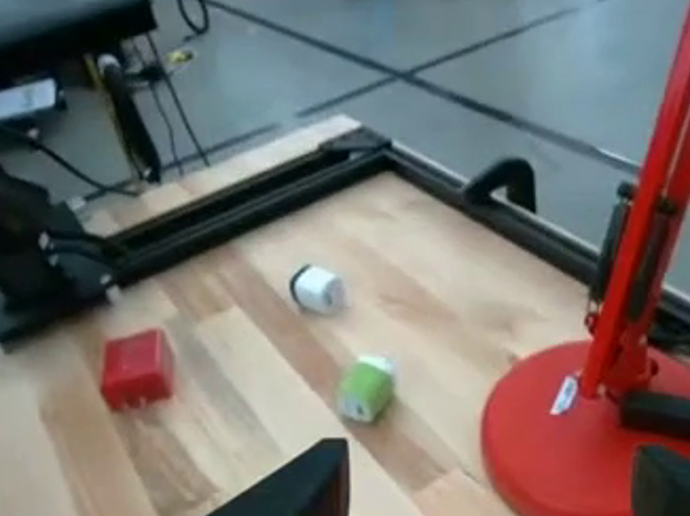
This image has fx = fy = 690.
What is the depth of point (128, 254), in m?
0.649
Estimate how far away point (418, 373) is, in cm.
50.4
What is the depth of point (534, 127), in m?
2.921
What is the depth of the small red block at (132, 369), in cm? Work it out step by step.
True size ≈ 5.1 cm
Edges: (103, 376), (173, 361)
Size in pixels = √((173 − 103)² + (376 − 361)²) = 72 px
Depth = focal length × true size ÷ size in pixels = 690 × 5.1 ÷ 72 = 48.9 cm
